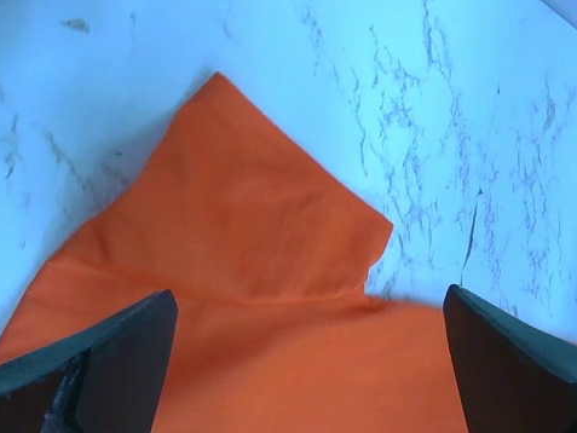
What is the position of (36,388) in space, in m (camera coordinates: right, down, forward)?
(-0.040, 0.028, 0.076)

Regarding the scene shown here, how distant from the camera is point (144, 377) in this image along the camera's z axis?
121 millimetres

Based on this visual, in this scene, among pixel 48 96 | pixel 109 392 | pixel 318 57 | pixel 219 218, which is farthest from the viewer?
pixel 318 57

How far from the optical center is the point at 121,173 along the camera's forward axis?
24.5 centimetres

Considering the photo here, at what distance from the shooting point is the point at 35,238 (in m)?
0.23

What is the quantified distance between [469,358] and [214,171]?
17.7 centimetres

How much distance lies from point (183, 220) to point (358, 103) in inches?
5.53

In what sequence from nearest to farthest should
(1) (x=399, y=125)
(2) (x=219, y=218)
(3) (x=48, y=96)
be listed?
(3) (x=48, y=96), (2) (x=219, y=218), (1) (x=399, y=125)

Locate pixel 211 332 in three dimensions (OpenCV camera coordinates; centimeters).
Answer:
(-4.3, 6.4, 26.2)

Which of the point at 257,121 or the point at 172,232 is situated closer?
the point at 172,232

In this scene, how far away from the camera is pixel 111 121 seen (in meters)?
0.24

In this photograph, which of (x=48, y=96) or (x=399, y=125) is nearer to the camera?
(x=48, y=96)

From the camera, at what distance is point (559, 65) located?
1.351 feet

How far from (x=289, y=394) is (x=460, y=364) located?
0.603ft

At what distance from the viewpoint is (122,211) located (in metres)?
0.24

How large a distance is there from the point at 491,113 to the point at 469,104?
0.03 m

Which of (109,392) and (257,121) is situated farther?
(257,121)

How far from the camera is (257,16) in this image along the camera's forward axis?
0.910 ft

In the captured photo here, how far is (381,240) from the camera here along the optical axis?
310 mm

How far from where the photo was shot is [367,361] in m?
0.32

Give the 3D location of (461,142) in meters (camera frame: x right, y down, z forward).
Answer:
(0.132, -0.057, 0.357)

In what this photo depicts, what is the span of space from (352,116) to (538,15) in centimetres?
21.7

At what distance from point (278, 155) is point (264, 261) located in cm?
6.3
